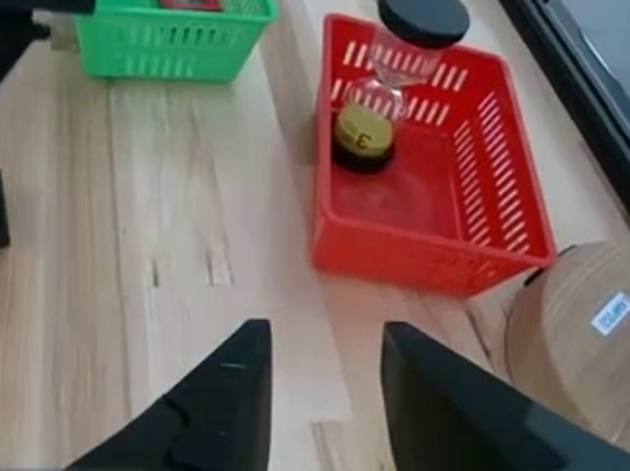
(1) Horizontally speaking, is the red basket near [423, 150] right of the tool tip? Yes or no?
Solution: yes
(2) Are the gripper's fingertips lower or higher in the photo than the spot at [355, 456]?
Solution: higher
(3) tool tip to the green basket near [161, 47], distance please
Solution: 28.1cm
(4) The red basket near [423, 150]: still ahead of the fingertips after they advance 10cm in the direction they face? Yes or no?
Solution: yes
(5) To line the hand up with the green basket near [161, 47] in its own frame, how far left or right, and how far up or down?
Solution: 7.0cm left, 3.3cm up
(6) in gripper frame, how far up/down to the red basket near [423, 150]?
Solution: 3.0cm down
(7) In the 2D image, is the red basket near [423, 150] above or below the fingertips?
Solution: above
